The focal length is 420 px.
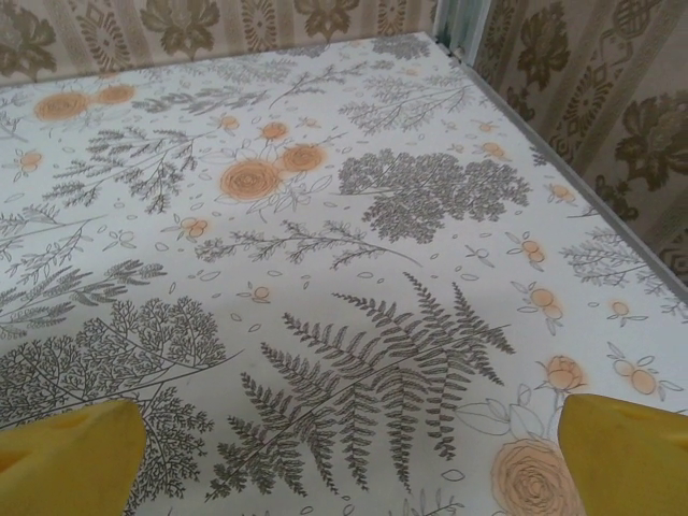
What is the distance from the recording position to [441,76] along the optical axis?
378 millimetres

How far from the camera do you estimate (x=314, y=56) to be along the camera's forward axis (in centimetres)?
39.3

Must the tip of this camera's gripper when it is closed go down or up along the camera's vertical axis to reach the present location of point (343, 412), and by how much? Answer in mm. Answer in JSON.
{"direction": "down", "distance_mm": 35}

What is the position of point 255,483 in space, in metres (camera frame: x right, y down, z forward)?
(-0.038, 0.094, 0.174)

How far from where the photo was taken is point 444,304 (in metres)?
0.230

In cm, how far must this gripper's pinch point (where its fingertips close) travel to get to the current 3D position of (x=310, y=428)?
10.5

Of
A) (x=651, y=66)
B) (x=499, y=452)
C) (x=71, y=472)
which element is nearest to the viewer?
(x=71, y=472)

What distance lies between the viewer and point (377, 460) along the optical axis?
0.181 metres

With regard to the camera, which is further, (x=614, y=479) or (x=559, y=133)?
(x=559, y=133)

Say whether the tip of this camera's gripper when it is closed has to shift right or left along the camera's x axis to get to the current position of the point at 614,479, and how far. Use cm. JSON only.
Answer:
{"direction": "right", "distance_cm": 4.8}

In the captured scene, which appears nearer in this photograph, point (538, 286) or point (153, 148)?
point (538, 286)

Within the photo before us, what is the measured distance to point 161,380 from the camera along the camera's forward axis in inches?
7.83

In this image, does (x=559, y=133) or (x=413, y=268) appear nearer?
(x=413, y=268)

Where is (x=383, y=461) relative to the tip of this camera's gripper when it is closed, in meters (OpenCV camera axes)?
(0.014, 0.052, 0.087)

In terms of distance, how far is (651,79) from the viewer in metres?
0.283

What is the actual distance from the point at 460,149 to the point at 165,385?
25.1 cm

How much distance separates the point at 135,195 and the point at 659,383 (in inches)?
12.55

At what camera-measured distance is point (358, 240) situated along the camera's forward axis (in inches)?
10.09

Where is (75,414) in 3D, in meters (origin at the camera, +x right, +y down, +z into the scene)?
(-0.055, 0.032, 0.084)

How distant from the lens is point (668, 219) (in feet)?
0.967

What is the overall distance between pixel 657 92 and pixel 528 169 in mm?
95

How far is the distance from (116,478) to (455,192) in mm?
251

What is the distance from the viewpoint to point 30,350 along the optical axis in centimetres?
20.5

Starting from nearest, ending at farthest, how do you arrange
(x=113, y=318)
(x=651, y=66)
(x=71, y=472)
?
(x=71, y=472) → (x=113, y=318) → (x=651, y=66)

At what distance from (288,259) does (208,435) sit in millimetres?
103

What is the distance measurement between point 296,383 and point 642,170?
11.51 inches

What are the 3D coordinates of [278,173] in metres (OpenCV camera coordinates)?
(-0.047, -0.058, 0.291)
